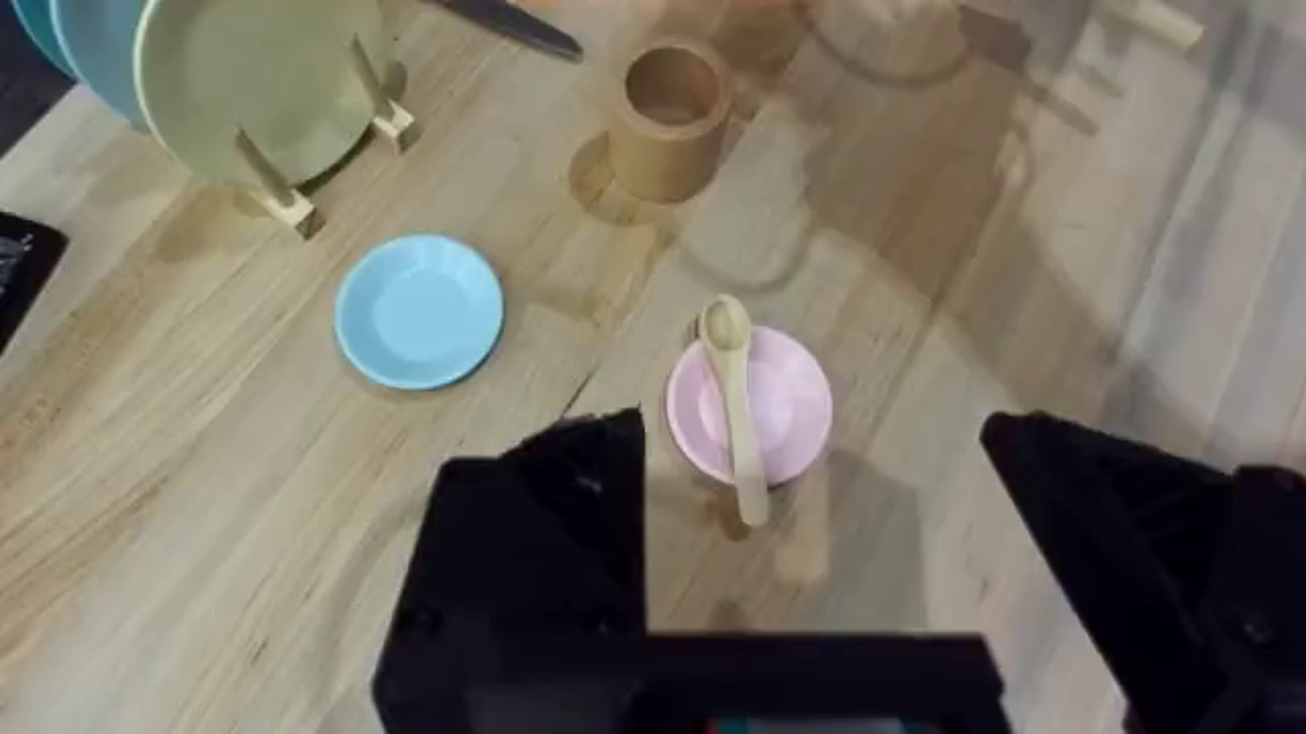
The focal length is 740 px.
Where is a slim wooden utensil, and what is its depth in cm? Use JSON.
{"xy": [723, 319], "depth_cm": 36.4}
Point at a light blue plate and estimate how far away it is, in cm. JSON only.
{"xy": [419, 302], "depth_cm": 36.4}
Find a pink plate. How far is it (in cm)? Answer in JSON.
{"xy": [790, 400], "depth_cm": 35.8}
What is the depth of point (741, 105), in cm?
41.2
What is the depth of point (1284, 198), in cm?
41.5
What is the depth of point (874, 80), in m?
0.42
